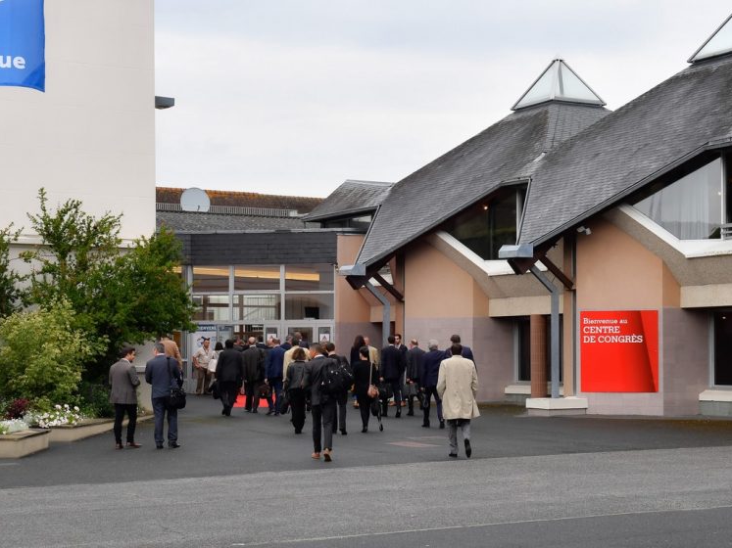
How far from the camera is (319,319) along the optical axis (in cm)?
3781

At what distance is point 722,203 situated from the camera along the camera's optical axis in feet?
81.2

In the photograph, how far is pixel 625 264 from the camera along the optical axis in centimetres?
2665

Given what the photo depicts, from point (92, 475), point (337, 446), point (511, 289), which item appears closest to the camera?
point (92, 475)

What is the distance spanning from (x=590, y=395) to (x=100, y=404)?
10.6 m

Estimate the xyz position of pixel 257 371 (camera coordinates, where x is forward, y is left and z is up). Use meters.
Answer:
(26.92, 2.37, -2.12)

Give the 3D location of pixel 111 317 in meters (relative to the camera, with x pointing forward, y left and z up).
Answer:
(24.37, 5.02, -0.86)

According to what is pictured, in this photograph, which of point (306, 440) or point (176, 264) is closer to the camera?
point (306, 440)

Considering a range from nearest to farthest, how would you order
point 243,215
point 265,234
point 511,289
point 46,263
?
point 46,263 → point 511,289 → point 265,234 → point 243,215

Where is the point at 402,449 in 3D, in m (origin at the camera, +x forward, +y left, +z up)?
(18.94, -0.55, -2.69)

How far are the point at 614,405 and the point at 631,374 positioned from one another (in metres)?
0.82

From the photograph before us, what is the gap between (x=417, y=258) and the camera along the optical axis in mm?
34189

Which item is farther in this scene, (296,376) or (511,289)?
(511,289)

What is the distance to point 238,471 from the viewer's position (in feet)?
52.9

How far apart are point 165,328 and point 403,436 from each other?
6600 millimetres

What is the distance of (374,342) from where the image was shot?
124 feet

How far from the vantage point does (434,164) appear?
38159 mm

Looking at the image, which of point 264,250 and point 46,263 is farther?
point 264,250

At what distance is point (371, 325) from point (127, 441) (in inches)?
732

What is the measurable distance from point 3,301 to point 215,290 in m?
13.8

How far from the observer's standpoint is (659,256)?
25773mm

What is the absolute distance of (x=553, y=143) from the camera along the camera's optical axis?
32.9 metres

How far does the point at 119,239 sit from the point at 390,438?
8.08 meters
